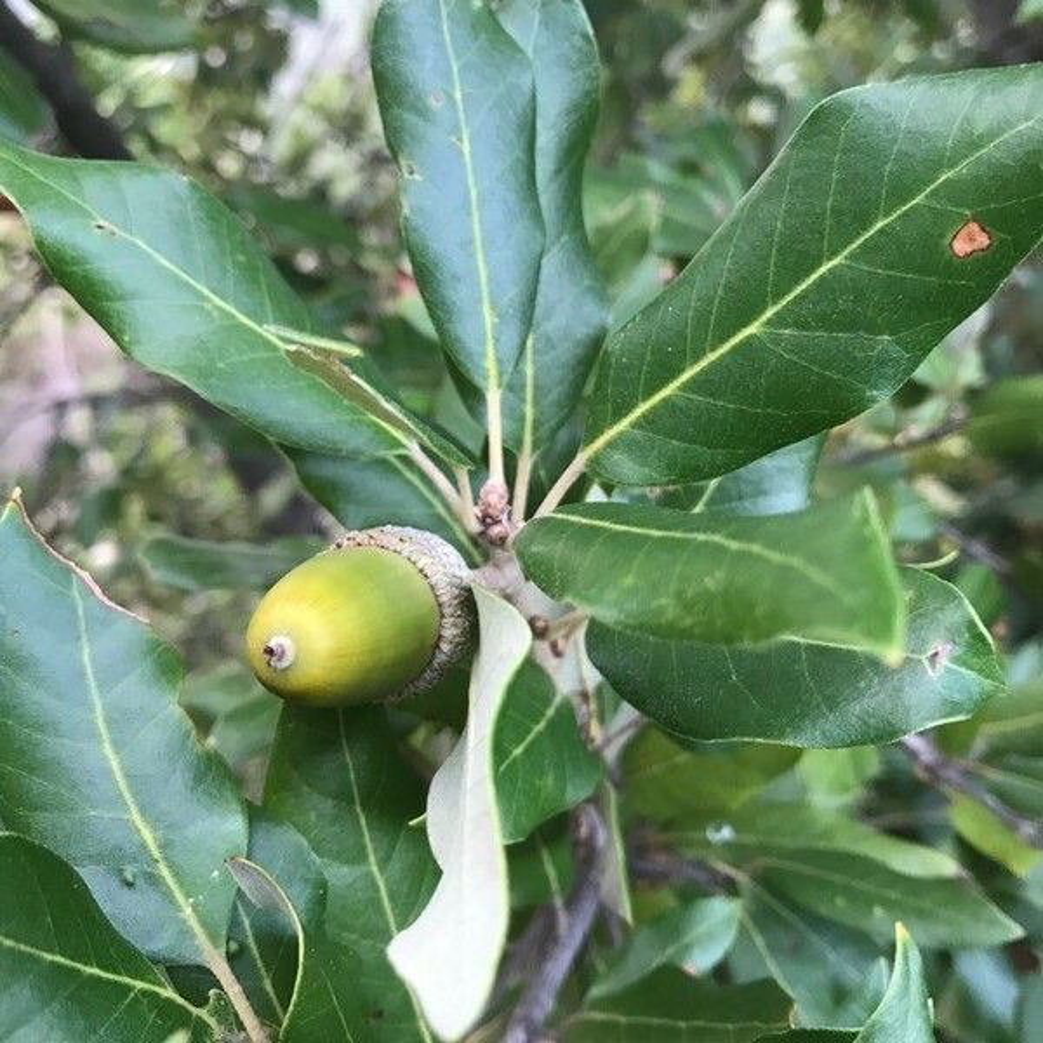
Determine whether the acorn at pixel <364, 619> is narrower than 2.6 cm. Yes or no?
yes
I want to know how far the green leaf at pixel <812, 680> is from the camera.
17 cm
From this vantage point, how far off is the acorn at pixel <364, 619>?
17 cm
